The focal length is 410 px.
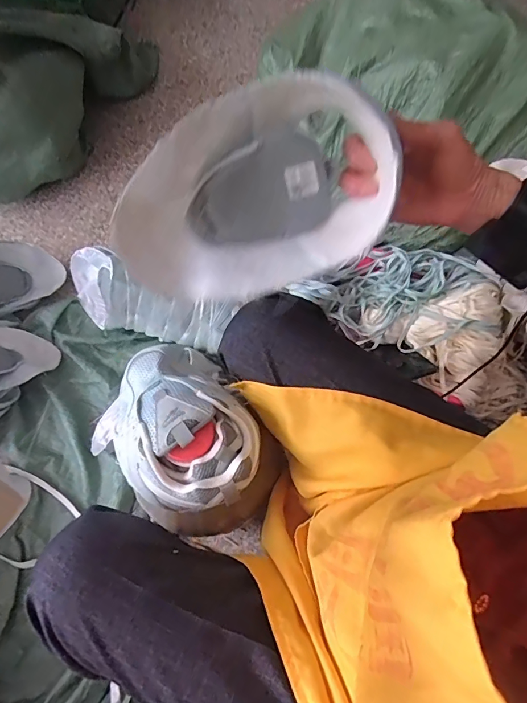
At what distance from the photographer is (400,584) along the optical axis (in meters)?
0.232

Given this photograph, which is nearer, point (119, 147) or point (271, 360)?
point (271, 360)

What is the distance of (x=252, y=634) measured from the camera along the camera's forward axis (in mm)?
335

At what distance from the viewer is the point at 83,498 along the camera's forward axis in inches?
30.47

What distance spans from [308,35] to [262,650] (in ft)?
3.572

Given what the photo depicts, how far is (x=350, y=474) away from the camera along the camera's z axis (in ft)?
1.311

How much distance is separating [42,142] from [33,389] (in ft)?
1.940

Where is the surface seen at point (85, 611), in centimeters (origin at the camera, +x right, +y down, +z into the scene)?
(-14.1, 20.7, 32.3)

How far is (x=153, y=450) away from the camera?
0.410 m

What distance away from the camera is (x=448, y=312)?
2.494 feet

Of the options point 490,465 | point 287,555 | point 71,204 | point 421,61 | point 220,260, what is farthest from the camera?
point 71,204

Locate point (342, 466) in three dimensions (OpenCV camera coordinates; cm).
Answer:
(7.9, 11.4, 40.5)

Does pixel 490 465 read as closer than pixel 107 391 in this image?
Yes

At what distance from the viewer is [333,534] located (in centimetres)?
39.7

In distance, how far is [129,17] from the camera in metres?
1.267

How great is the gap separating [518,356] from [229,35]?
4.248 feet

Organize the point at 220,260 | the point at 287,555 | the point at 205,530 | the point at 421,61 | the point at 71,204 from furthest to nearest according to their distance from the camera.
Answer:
the point at 71,204, the point at 421,61, the point at 205,530, the point at 287,555, the point at 220,260

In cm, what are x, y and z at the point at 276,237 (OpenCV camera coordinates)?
(1.3, -10.8, 38.6)

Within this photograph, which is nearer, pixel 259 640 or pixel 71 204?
pixel 259 640

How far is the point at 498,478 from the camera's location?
0.869ft

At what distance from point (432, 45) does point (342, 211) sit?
0.584m

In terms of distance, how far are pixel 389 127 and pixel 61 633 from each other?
47.2 centimetres

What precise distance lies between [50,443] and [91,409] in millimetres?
101
